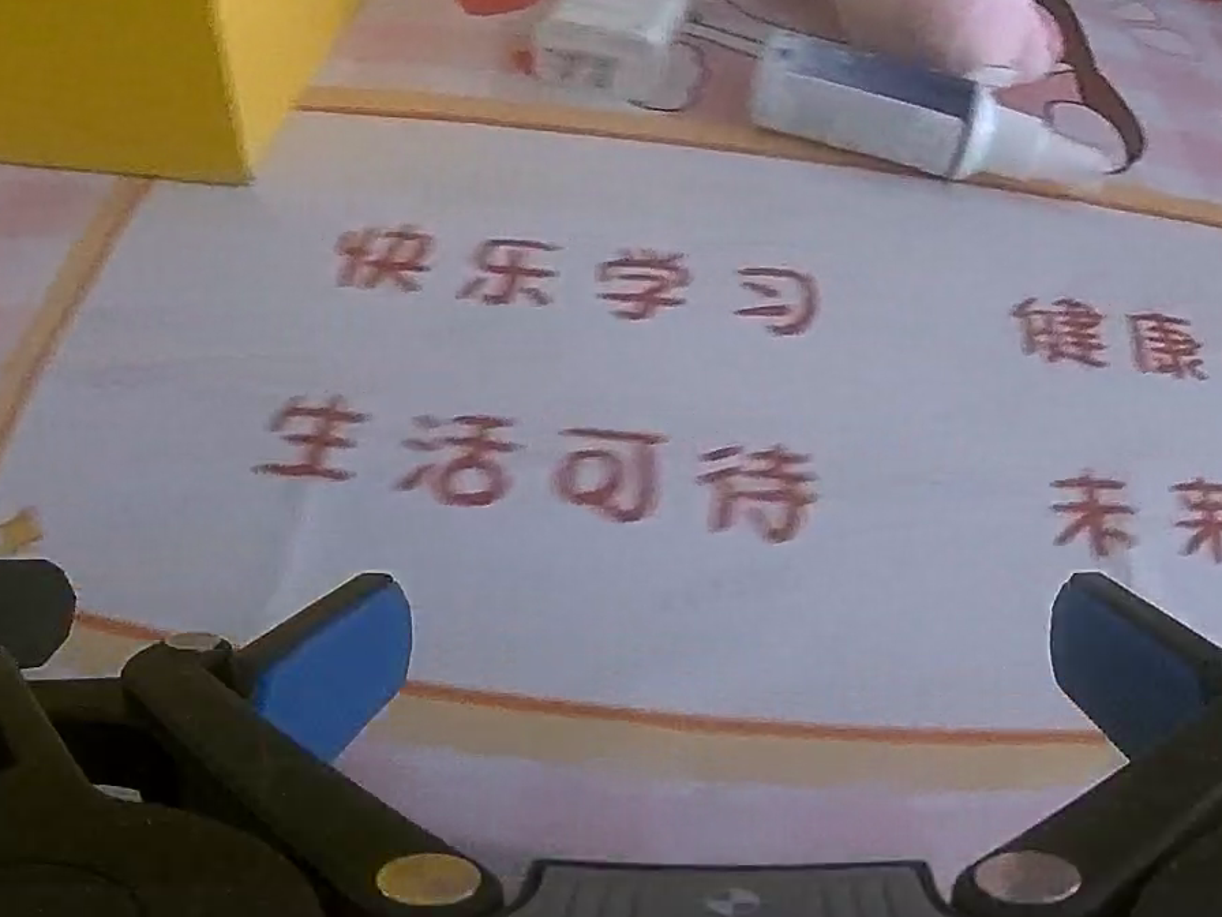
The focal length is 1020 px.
Prompt: Which of the white-and-blue squeeze bottle located at <884, 109> or the white charger plug could be slid right, as the camera sees it, without getting any closer to the other?
Response: the white-and-blue squeeze bottle

Prompt: Between the white-and-blue squeeze bottle located at <884, 109> and the image centre, which has the smaller pixel x-coordinate, the centre or the object?
Response: the centre

